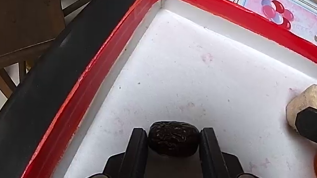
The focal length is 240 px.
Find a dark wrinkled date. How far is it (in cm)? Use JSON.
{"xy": [173, 143], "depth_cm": 11.6}
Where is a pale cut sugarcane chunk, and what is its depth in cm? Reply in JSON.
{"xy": [309, 101], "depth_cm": 13.6}
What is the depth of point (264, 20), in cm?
16.5
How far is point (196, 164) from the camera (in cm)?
12.8
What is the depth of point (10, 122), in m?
0.13
